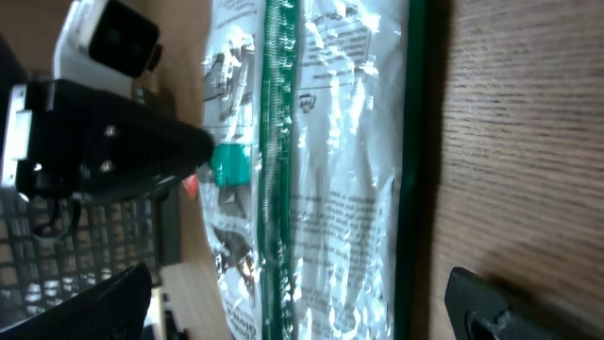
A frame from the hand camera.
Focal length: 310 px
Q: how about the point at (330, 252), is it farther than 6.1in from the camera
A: no
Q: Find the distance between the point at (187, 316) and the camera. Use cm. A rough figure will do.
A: 54cm
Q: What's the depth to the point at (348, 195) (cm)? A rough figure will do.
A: 11cm
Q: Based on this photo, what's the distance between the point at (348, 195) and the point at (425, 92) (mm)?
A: 44mm
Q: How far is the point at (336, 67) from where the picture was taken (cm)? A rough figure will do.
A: 11cm
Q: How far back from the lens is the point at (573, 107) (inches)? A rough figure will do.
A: 3in
